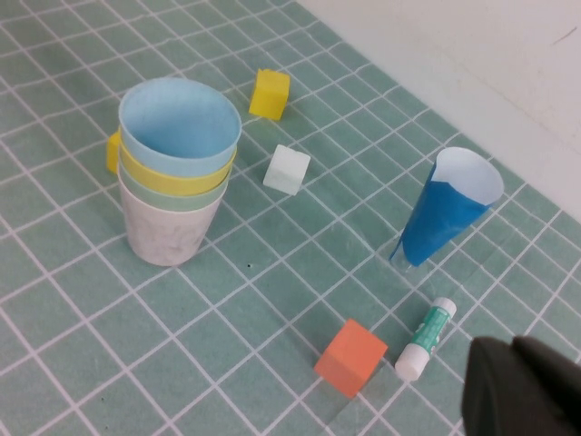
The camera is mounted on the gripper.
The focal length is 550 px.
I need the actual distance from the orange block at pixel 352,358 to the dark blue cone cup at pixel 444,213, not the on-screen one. 5.1 inches
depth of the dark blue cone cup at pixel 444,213 16.4 inches
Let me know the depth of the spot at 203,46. 24.7 inches
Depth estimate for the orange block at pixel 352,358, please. 15.4 inches
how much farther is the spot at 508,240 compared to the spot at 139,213 7.1 inches
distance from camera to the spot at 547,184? 24.6 inches
